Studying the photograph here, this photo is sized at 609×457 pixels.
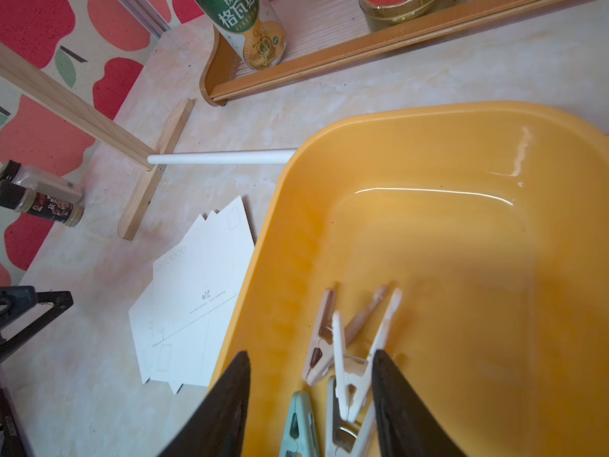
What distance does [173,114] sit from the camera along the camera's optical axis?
41.6 cm

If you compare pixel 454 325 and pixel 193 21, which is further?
pixel 193 21

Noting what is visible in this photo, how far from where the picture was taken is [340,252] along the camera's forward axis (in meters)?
0.20

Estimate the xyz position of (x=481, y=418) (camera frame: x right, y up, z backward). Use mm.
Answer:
(92, -92, -135)

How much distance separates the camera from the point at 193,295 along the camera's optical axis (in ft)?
0.88

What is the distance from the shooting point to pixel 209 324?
0.803 ft

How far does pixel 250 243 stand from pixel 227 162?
9.9 cm

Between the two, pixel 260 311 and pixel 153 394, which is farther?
pixel 153 394

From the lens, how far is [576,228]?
0.386ft

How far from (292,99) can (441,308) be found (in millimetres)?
257

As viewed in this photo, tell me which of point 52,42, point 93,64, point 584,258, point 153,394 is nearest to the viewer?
point 584,258

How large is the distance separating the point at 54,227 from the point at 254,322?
1.973 ft

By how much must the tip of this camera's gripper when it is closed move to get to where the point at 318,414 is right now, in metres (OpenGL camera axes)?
(0.007, -0.065, -0.074)

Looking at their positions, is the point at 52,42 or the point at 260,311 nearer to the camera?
the point at 260,311

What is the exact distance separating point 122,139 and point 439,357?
1.361ft

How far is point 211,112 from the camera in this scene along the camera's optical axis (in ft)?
1.25

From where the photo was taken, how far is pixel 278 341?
6.99 inches

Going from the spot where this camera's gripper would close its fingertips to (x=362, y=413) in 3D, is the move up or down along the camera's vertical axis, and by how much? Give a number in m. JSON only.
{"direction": "down", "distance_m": 0.053}

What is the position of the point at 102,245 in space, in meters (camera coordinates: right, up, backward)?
(-0.312, -0.024, -0.400)

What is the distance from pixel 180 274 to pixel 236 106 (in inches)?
8.77

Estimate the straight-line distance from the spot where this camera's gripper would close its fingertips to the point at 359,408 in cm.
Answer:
5.3

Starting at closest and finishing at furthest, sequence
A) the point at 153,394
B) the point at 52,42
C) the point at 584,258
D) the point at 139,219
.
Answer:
the point at 584,258 < the point at 153,394 < the point at 139,219 < the point at 52,42

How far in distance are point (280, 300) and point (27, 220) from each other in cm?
68.6

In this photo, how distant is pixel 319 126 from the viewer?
265mm

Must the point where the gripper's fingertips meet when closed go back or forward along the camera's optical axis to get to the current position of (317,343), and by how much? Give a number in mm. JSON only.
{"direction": "forward", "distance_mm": 68}

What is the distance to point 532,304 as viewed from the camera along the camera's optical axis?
137mm

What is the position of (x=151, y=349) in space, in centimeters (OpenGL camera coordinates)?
(-15.8, -11.6, -27.0)
